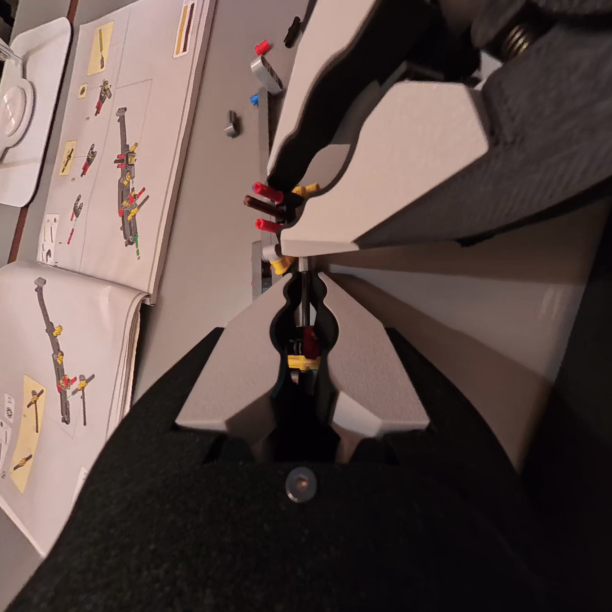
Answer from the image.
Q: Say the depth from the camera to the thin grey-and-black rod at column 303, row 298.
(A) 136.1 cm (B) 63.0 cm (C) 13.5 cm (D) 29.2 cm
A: C
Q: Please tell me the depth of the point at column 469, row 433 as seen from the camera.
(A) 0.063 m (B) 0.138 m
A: A
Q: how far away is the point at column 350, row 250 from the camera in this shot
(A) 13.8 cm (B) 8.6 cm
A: B
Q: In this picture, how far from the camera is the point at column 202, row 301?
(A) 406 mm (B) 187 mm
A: B
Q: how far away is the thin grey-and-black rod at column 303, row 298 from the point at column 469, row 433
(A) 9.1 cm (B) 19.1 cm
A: A
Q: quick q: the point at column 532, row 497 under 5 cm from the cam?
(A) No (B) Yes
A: A
